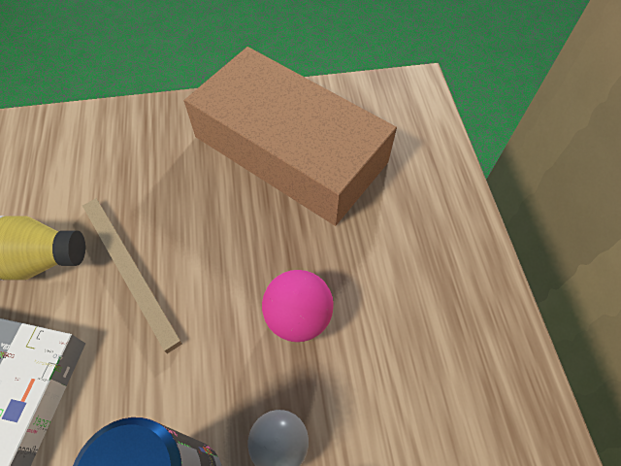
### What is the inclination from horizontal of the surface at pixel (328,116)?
0 degrees.

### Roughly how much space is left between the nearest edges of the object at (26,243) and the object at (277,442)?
20 centimeters.

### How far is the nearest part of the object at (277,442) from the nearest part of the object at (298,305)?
5 centimeters.

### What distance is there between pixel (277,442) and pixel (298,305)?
9 centimeters.

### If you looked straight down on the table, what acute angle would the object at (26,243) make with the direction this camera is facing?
89 degrees.

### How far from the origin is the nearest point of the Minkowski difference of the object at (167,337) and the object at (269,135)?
12 centimeters.

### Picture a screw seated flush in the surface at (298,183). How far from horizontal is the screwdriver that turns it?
0 degrees.

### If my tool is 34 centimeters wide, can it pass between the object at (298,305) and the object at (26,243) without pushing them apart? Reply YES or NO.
NO.

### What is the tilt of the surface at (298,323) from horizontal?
49 degrees.

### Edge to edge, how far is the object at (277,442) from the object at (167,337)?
9 centimeters.

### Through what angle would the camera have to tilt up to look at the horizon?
61 degrees.

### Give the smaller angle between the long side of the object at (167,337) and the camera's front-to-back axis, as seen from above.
36 degrees.

